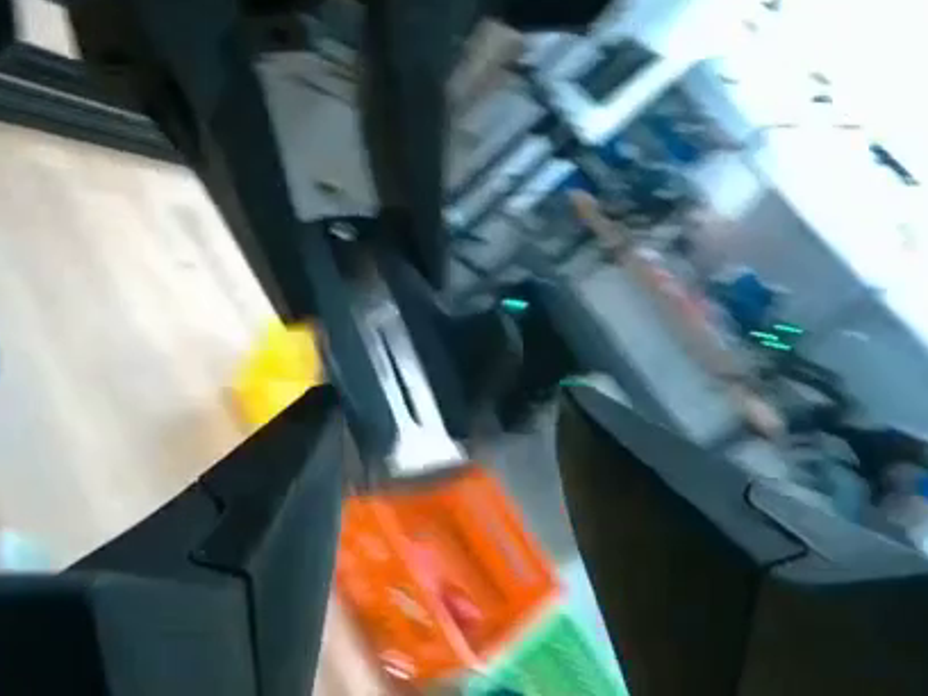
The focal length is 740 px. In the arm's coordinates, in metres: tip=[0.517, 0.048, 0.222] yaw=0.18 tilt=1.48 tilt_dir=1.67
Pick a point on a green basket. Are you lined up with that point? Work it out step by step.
Green basket: at (556, 651)
Going straight down, the gripper lands at: (460, 415)
Gap right in the picture ≈ 0.306 m
Gap up in the picture ≈ 0.218 m, ignoring height (the point only appears below the landing spot because of the viewpoint)
Picture right, in the arm's axes = (cos(yaw), sin(yaw)) = (cos(0.18), sin(0.18)) = (0.984, 0.179)
Picture up, in the arm's axes = (-sin(yaw), cos(yaw)) = (-0.179, 0.984)
Move = gap right · picture right + gap up · picture up = 0.306 · (0.984, 0.179) + 0.218 · (-0.179, 0.984) = (0.262, 0.269) m
Goal = tip + move = (0.517, 0.048) + (0.262, 0.269) = (0.779, 0.317) m
Distance to move = √(0.262² + 0.269²) = 0.376 m
Lined up (within 0.02 m)? 0.376 ≥ 0.02, so no
